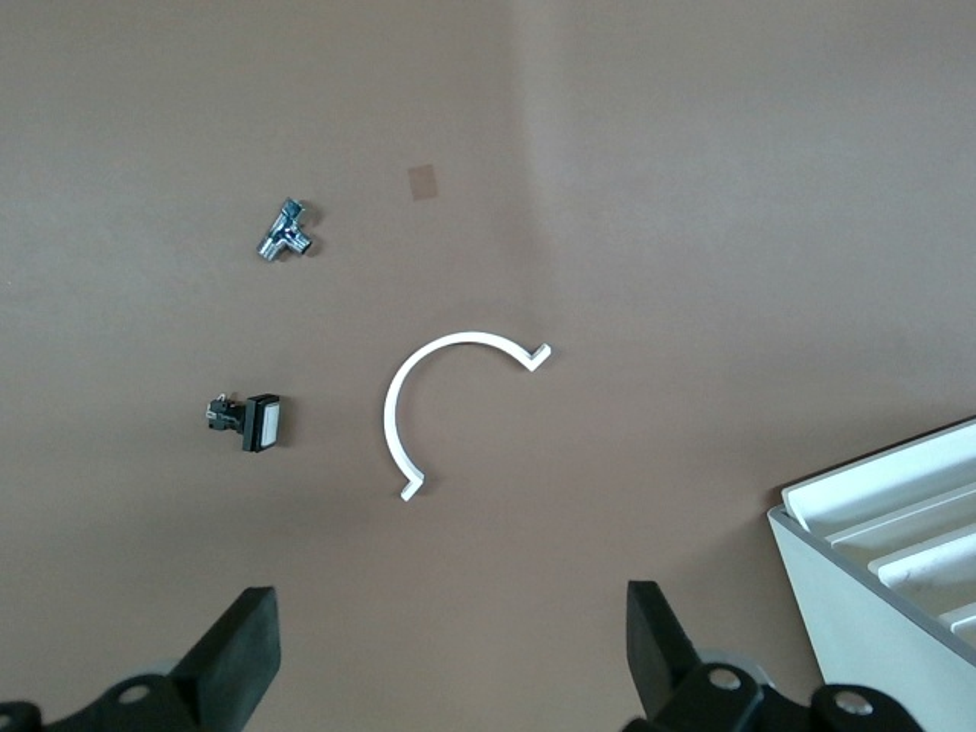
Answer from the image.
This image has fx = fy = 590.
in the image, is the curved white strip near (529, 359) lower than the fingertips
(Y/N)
N

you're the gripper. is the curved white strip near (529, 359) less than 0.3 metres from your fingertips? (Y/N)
N

